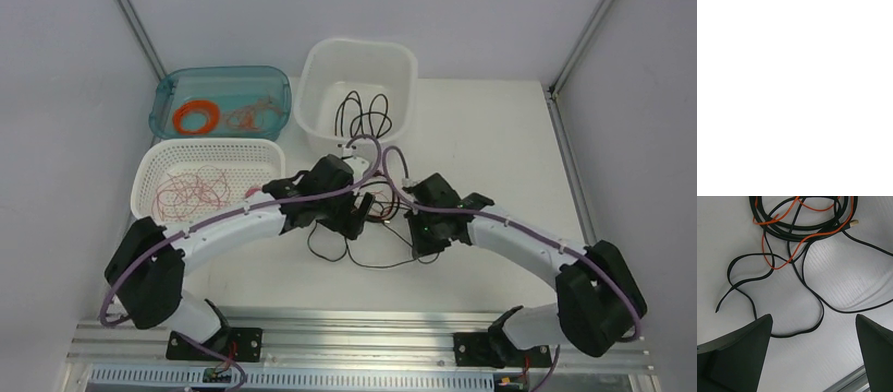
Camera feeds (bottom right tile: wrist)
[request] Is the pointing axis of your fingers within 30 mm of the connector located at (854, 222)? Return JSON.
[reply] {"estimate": false}
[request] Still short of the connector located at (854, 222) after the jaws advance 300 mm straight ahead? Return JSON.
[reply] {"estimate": false}
